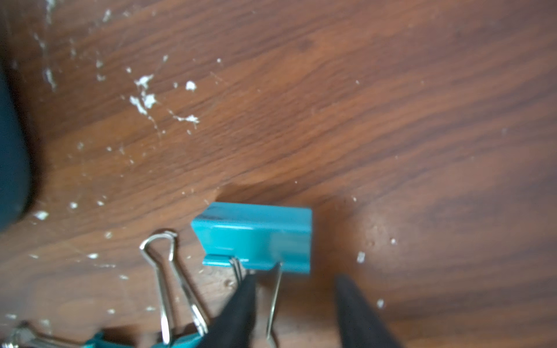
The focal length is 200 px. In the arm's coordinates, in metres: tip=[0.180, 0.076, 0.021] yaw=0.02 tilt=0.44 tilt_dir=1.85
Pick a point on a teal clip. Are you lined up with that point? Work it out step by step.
Teal clip: pixel (256, 238)
Going straight down, the gripper lands at: (294, 280)
Offset right in the image ≈ -0.015 m
Offset up in the image ≈ 0.025 m
Image right, in the arm's axes = (cos(yaw), sin(yaw)) = (cos(0.02), sin(0.02)) = (1.000, 0.020)
Image up, in the arm's axes = (-sin(yaw), cos(yaw)) = (-0.020, 1.000)
Move = offset right × image right + offset up × image up = -0.015 × (1.000, 0.020) + 0.025 × (-0.020, 1.000) = (-0.015, 0.025) m
Goal = tip + move = (0.180, 0.076) + (-0.015, 0.025) = (0.165, 0.101) m
Length of the move = √((-0.015)² + 0.025²) = 0.029 m
Lined up (within 0.02 m)? 0.029 ≥ 0.02, so no
